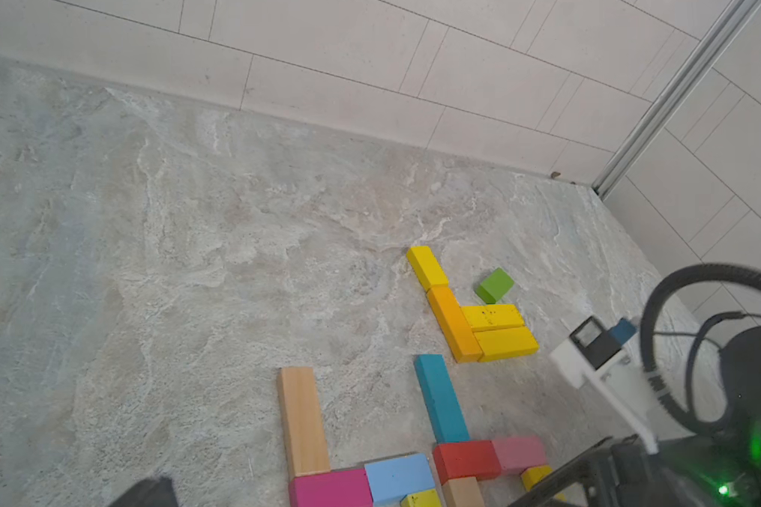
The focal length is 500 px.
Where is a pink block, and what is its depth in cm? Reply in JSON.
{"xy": [332, 492], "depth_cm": 37.5}
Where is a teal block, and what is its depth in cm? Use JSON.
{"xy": [442, 404], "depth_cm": 48.4}
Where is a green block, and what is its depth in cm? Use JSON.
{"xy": [497, 283], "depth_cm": 65.2}
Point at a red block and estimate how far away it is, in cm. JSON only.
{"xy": [462, 460], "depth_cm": 45.0}
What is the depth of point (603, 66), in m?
0.913
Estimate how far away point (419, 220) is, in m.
0.697
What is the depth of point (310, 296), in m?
0.510
